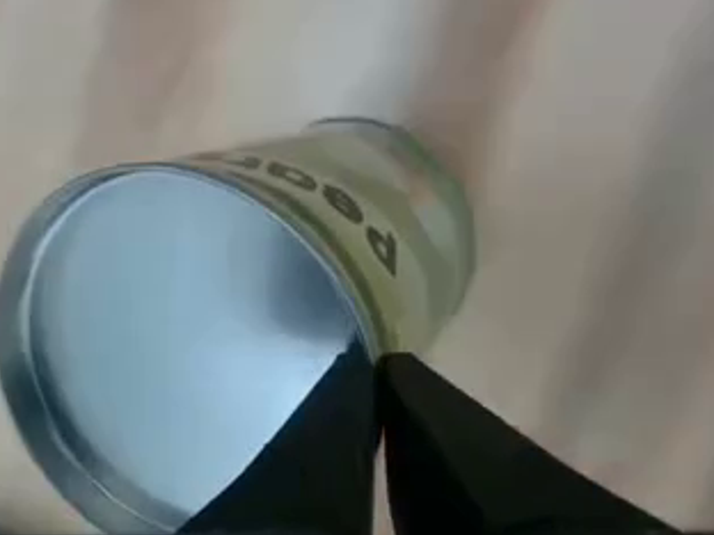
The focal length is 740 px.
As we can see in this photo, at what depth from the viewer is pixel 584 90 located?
0.749 ft

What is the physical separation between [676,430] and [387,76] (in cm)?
14.5

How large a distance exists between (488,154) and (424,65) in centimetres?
3.4

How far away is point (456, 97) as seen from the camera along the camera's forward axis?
23.3 centimetres

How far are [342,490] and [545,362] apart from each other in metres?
0.189

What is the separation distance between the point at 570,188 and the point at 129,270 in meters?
0.155

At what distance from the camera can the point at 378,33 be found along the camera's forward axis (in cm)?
23.2

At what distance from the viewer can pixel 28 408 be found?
0.127m

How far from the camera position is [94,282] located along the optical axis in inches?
4.80

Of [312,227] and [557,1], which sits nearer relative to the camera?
[312,227]

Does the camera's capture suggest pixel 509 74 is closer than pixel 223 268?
No

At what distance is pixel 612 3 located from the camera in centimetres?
22.3

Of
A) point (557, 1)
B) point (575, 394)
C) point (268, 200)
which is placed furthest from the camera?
point (575, 394)

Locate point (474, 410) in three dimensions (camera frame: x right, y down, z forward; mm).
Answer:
(13, 16, 86)

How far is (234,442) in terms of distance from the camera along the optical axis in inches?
4.93

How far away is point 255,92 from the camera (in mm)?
240

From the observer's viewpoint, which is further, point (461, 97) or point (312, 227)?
point (461, 97)

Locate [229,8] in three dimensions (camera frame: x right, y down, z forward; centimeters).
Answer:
(-4.1, -8.4, 23.6)

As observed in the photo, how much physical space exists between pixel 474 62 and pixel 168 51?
0.326 feet

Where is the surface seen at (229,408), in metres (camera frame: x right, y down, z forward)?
(-0.022, 0.024, 0.124)

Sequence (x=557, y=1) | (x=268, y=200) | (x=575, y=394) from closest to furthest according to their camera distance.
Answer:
(x=268, y=200) → (x=557, y=1) → (x=575, y=394)

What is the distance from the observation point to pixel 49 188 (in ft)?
0.832

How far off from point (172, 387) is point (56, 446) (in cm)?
2.4
